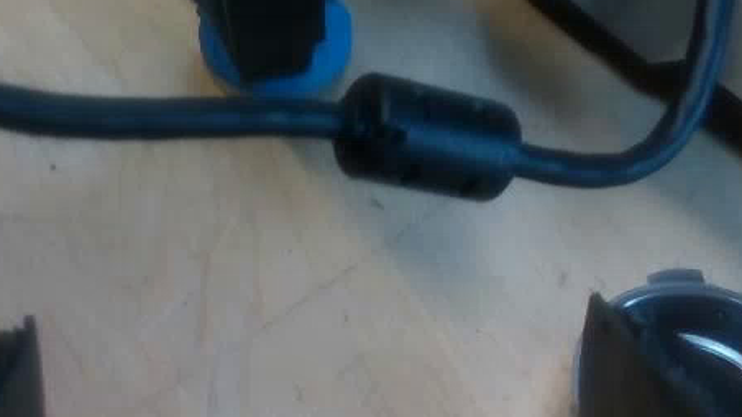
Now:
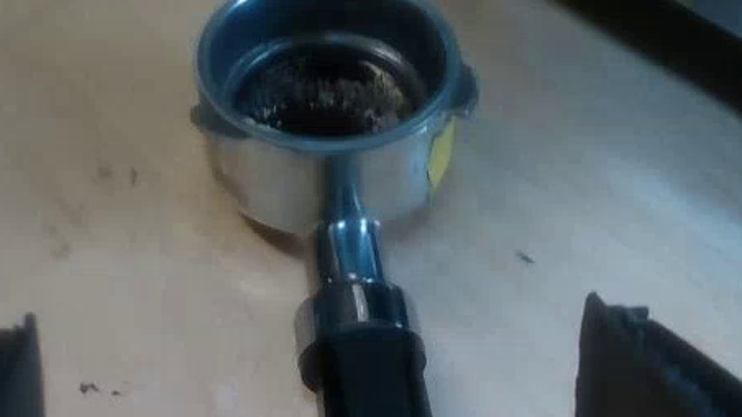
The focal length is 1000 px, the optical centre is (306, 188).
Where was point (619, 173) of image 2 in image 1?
out of view
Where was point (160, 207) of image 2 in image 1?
out of view
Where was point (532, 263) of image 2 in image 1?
out of view
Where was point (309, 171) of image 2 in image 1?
out of view
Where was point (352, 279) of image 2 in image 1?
out of view
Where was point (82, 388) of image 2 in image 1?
out of view
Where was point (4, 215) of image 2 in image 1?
out of view
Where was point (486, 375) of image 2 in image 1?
out of view
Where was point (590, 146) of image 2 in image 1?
out of view
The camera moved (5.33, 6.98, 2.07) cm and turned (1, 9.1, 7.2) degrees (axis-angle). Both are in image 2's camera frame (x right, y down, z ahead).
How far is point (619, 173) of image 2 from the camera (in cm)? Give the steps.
Same point in image 1: out of view, so can't triangulate
Depth ≈ 25.8 cm
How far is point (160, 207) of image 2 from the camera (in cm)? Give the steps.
Same point in image 1: out of view, so can't triangulate
Depth ≈ 24.3 cm
